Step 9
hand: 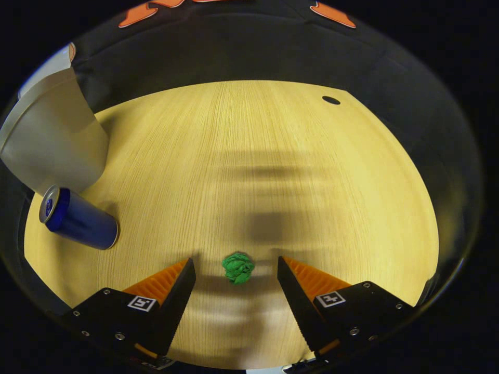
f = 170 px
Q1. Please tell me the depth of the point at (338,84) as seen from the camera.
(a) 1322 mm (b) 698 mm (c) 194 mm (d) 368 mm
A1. d

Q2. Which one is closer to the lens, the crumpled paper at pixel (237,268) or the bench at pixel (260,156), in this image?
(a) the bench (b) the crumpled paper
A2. b

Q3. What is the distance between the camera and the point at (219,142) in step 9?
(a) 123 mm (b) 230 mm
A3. b

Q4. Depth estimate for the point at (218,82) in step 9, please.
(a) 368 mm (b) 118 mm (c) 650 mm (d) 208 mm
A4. a

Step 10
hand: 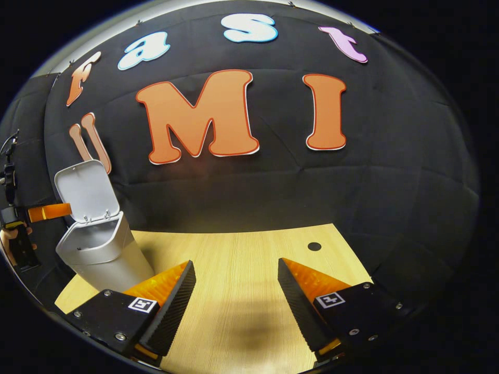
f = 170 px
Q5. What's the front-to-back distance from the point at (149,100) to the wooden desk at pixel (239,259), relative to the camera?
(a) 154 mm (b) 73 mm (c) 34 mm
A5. a

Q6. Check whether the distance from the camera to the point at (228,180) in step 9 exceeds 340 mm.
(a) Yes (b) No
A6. b

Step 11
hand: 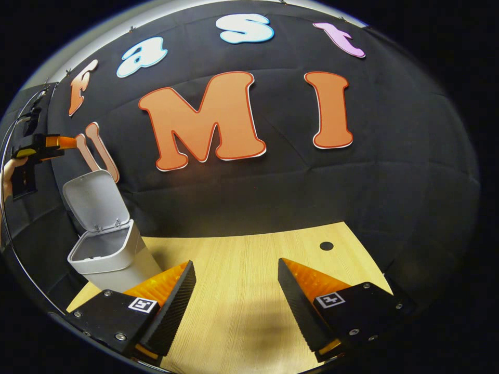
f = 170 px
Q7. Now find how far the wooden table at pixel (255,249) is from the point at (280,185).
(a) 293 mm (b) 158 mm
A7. a

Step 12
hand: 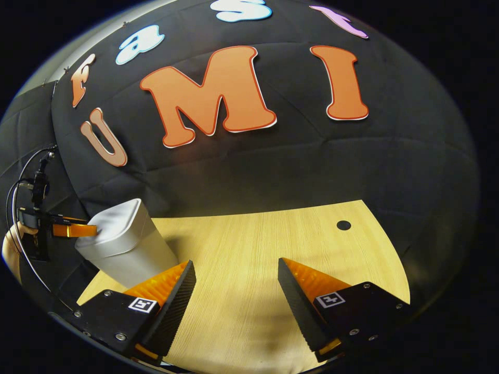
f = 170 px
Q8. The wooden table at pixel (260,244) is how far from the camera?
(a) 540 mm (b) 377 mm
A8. a

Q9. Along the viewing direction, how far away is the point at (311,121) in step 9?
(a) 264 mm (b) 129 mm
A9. a

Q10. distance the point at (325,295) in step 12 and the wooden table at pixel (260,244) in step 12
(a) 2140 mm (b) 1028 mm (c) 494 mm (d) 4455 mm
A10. c

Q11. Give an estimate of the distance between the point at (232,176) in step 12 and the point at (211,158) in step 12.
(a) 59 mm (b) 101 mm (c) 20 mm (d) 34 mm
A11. b

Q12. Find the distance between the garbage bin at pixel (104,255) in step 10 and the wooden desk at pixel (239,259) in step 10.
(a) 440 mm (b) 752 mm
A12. a

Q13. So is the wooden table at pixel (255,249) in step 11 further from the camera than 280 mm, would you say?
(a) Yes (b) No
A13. a

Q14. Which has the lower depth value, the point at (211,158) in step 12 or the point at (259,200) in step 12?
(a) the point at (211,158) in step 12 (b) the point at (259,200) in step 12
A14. a

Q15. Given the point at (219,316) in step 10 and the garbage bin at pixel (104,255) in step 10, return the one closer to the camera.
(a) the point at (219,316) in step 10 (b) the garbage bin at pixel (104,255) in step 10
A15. b

